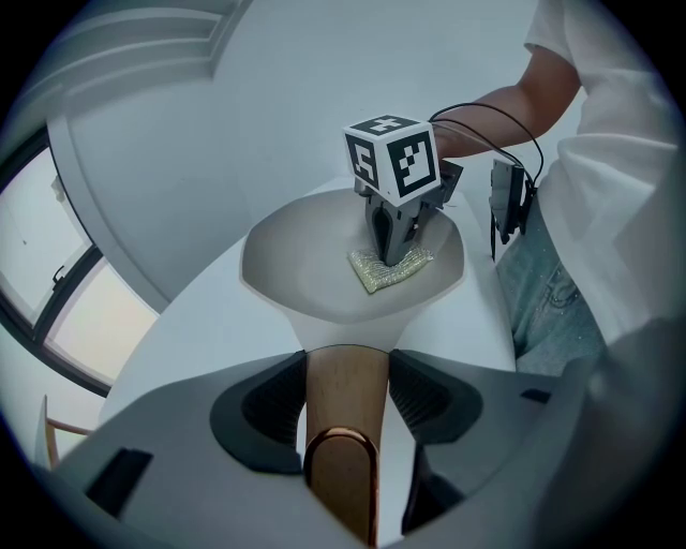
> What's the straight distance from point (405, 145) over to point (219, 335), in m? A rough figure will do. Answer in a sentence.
I get 0.34 metres.
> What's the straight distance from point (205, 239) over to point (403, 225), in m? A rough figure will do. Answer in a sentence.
I get 1.33 metres.
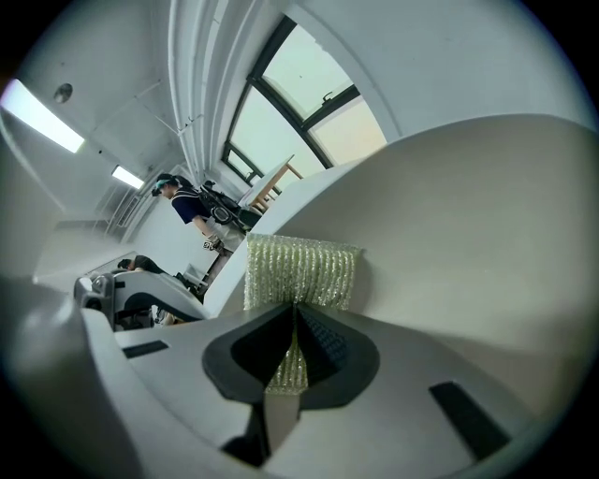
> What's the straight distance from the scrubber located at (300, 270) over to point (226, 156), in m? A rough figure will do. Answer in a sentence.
I get 3.81 metres.
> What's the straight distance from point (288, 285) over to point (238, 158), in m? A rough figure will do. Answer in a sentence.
I get 3.46 metres.
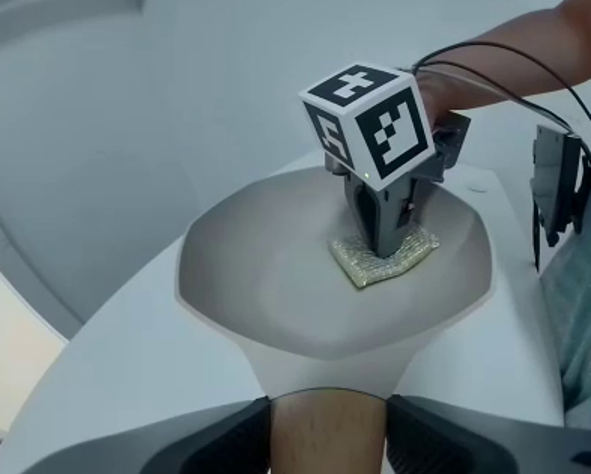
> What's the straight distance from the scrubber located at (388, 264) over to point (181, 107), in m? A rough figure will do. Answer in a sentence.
I get 1.25 metres.
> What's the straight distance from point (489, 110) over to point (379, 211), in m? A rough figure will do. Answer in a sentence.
I get 0.64 metres.
